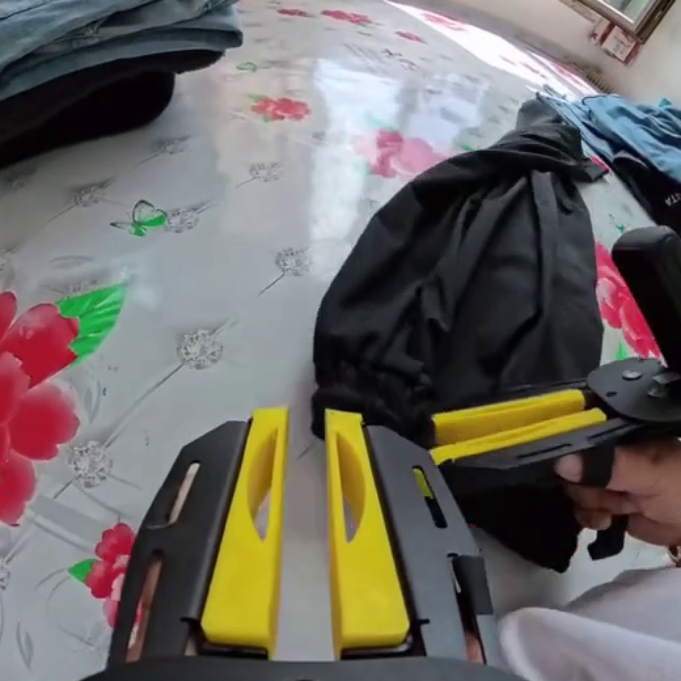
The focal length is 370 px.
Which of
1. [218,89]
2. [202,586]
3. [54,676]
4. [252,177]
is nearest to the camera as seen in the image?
[202,586]

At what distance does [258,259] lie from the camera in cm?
33.2

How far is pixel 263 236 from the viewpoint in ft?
1.143

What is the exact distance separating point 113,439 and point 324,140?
0.432 meters

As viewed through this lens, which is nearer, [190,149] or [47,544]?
[47,544]

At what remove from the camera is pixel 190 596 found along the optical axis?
5.5 cm

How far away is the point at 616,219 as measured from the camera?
626 millimetres

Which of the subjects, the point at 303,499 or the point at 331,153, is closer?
the point at 303,499

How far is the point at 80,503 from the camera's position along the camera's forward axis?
196mm

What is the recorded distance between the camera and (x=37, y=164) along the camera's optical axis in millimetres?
344

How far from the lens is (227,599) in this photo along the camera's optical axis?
0.184 feet

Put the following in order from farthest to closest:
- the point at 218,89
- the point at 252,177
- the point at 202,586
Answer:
the point at 218,89
the point at 252,177
the point at 202,586

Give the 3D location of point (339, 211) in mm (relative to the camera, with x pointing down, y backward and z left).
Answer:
(-140, -391, -1)

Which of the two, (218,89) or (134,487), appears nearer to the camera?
(134,487)

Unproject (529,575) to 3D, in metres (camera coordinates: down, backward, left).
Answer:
(0.190, -0.247, -0.167)

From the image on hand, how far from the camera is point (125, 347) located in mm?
260

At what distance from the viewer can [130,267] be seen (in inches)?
11.67

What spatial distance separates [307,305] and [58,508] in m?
0.255

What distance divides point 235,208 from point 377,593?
0.370m

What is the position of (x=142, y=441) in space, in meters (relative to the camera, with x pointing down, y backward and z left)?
(0.068, -0.230, 0.141)

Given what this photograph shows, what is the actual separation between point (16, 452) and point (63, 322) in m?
0.113

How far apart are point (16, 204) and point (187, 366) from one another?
310mm

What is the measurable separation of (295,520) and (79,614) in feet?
0.558
